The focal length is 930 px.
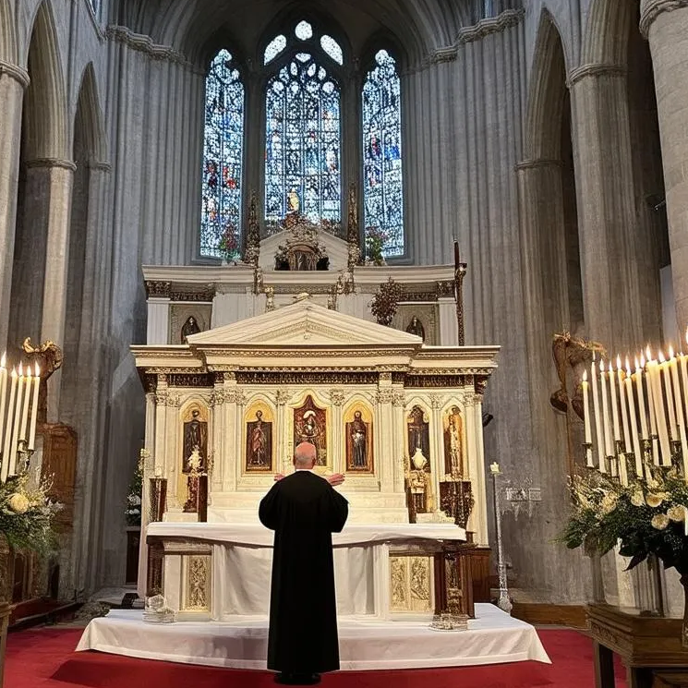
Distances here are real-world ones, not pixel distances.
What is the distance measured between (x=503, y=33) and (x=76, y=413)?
39.2ft

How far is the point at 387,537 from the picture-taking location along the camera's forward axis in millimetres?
8767

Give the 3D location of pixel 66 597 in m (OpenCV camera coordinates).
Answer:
(-4.82, 4.41, 15.99)

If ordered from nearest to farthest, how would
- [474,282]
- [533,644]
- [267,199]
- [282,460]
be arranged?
1. [533,644]
2. [282,460]
3. [474,282]
4. [267,199]

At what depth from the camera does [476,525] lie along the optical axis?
13571mm

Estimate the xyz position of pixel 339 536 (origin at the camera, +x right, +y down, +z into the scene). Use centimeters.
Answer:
(-5, 183, 885)

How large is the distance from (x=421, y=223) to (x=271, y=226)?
4.14 meters

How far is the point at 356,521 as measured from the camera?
12.5m

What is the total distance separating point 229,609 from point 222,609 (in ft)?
0.59

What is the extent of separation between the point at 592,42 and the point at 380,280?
6.51m

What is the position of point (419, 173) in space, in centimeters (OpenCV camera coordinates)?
(191, -432, 2374)

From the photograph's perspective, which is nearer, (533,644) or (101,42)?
(533,644)

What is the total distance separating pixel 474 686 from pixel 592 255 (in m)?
8.70

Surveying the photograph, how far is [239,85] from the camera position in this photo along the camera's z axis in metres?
26.1

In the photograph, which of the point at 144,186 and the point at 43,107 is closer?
the point at 43,107

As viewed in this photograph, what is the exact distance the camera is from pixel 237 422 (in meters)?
13.6

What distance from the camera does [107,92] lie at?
2062cm

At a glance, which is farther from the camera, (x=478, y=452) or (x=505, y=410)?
(x=505, y=410)

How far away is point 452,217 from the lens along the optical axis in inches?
850

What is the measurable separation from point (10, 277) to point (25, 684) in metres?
7.33

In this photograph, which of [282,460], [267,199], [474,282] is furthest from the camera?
[267,199]

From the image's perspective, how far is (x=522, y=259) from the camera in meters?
18.8

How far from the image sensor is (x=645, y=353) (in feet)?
20.6
